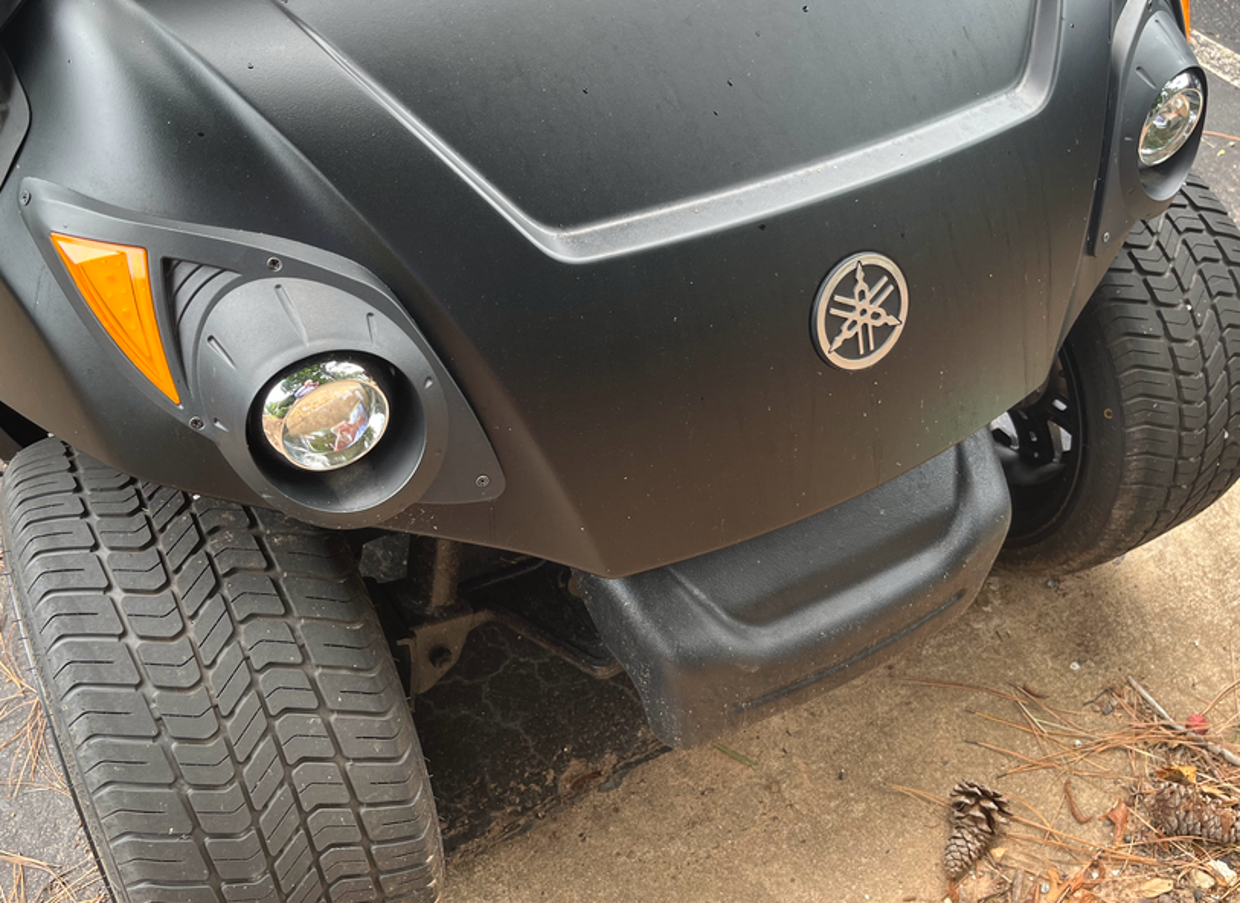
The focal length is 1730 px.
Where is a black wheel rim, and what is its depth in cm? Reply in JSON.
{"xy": [1042, 453], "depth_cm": 166.7}
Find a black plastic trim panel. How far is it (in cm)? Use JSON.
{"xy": [806, 598], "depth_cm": 126.0}
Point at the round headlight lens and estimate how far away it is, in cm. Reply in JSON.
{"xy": [325, 415], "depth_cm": 102.6}
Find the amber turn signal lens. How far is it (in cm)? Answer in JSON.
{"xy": [121, 301], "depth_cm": 103.6}
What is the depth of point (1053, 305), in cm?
128.8
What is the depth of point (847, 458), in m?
1.219
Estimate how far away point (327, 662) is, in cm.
114.8
